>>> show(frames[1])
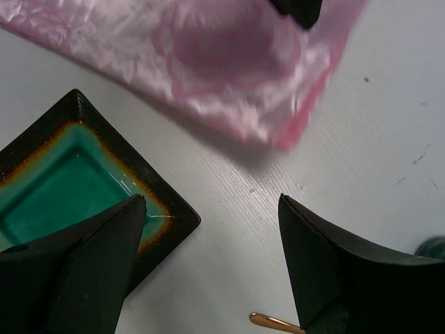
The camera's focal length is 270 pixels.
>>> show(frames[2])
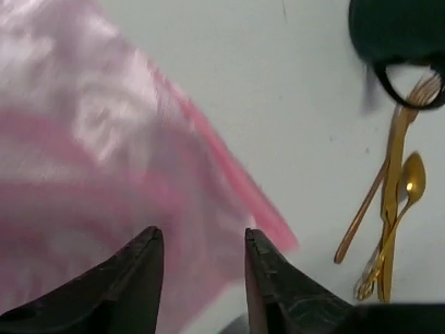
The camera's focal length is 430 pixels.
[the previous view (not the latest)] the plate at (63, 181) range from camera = 29.8 cm
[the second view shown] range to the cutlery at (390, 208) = 43.1 cm
